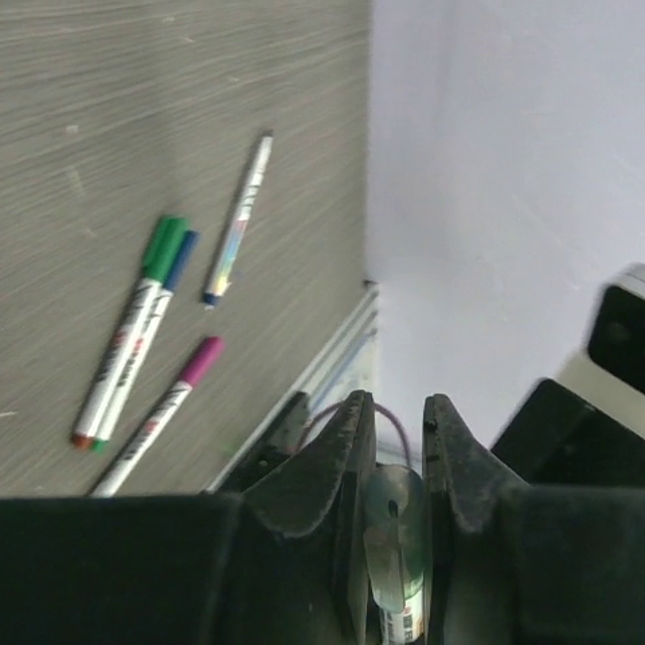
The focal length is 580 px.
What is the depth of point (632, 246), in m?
0.622
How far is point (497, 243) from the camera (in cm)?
66.9
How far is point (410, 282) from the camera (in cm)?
73.6
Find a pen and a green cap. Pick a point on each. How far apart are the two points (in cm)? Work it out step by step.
Pen: pixel (233, 235), depth ≈ 39.8 cm
Green cap: pixel (161, 249), depth ≈ 33.0 cm
Gap in the image plane ≈ 2.8 cm
Depth gap = 39.8 − 33.0 = 6.8 cm
Distance = √(gap in the image plane² + depth gap²) = √(2.8² + 6.8²) = 7.4 cm
